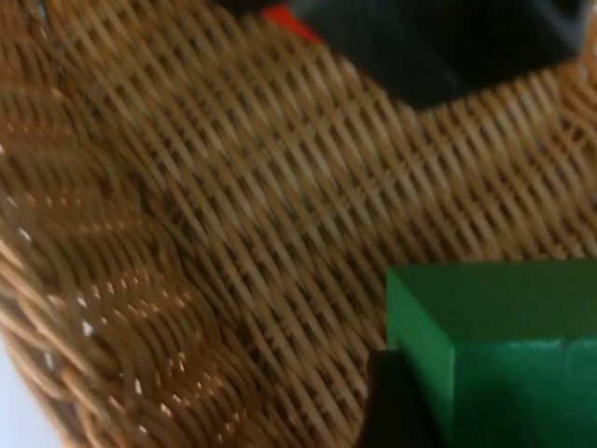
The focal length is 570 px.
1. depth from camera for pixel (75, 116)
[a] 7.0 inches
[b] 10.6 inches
a
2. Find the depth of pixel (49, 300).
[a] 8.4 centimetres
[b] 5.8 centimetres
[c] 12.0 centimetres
c
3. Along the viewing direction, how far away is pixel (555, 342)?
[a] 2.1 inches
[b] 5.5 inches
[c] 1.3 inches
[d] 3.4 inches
d
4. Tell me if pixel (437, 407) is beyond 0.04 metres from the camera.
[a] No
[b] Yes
b
